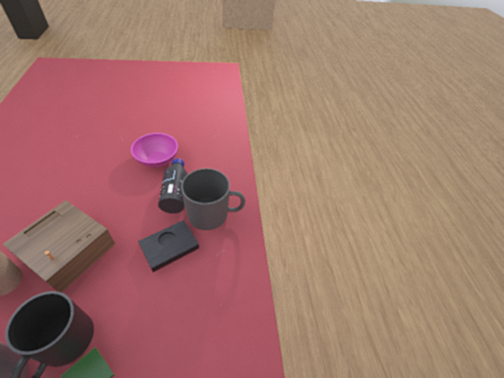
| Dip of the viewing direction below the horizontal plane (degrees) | 49 |
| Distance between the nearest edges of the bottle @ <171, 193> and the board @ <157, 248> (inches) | 1.1 |
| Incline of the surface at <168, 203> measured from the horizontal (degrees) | 88 |
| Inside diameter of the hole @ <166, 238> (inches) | 1.3 |
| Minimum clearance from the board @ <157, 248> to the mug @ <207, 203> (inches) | 0.4 |
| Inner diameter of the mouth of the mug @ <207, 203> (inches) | 3.5 |
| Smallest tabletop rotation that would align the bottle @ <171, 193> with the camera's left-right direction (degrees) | 87 |
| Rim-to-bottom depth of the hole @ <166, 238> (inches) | 0.3 |
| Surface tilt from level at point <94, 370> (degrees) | 0 |
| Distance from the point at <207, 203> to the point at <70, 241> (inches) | 9.9 |
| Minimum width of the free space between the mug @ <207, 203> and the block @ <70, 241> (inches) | 5.8 |
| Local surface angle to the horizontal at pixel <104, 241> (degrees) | 90 |
